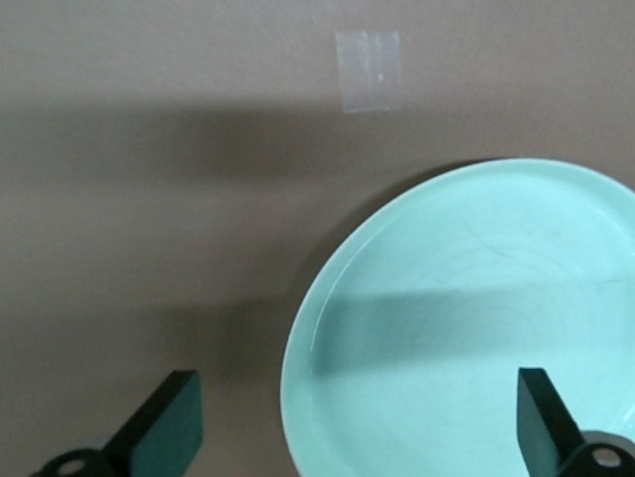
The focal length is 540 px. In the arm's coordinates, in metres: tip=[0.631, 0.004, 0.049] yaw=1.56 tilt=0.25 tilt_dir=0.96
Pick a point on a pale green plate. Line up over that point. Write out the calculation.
Pale green plate: at (506, 265)
Spot straight below the gripper: (339, 304)
Offset right in the image ≈ 0.072 m
Offset up in the image ≈ 0.009 m
Image right, in the arm's axes = (cos(yaw), sin(yaw)) = (cos(1.56), sin(1.56)) = (0.011, 1.000)
Image up, in the arm's axes = (-sin(yaw), cos(yaw)) = (-1.000, 0.011)
Move = offset right * image right + offset up * image up = 0.072 * (0.011, 1.000) + 0.009 * (-1.000, 0.011) = (-0.008, 0.072) m
Goal = tip + move = (0.631, 0.004) + (-0.008, 0.072) = (0.623, 0.076) m
Length of the move = sqrt((-0.008)^2 + 0.072^2) = 0.072 m
Lined up before the move (within 0.02 m)? 0.072 >= 0.02, so no
